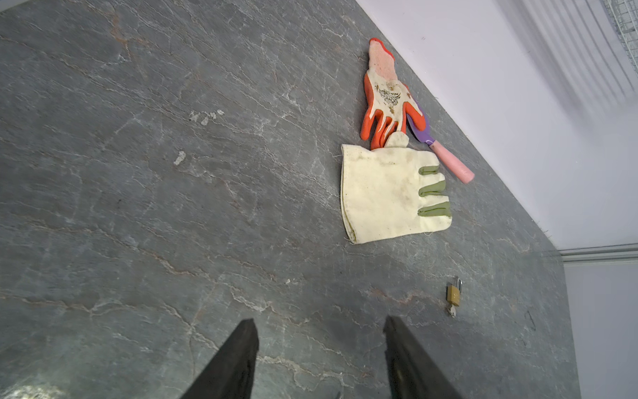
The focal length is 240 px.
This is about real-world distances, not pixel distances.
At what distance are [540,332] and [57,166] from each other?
0.833 m

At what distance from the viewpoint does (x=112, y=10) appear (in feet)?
0.769

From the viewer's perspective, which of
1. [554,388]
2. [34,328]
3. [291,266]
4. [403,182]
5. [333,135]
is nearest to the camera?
[34,328]

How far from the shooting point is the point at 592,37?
428 millimetres

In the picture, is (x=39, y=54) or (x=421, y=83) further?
(x=421, y=83)

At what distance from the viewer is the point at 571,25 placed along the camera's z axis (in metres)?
0.426

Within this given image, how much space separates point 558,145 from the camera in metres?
0.564

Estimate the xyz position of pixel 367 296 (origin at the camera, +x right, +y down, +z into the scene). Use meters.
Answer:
(0.063, 0.117, 0.310)

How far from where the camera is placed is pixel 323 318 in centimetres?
26.9

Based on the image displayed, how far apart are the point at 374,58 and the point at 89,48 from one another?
0.396m

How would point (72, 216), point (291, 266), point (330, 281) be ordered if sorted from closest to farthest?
point (72, 216) < point (291, 266) < point (330, 281)

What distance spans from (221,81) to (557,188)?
83.7 centimetres

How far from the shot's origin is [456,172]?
475mm

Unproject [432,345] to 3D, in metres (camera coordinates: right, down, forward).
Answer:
(0.164, 0.198, 0.349)

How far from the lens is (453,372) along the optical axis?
14.04 inches

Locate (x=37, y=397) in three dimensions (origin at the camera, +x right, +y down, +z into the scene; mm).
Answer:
(-181, 119, 152)

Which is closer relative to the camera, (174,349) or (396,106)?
(174,349)

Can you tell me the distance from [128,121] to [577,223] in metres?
1.036

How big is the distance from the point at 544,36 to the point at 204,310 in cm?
68.7

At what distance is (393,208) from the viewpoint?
36.8cm

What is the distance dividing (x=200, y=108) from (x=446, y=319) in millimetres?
443

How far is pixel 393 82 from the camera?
43.6cm

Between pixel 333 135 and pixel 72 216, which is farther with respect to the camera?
pixel 333 135
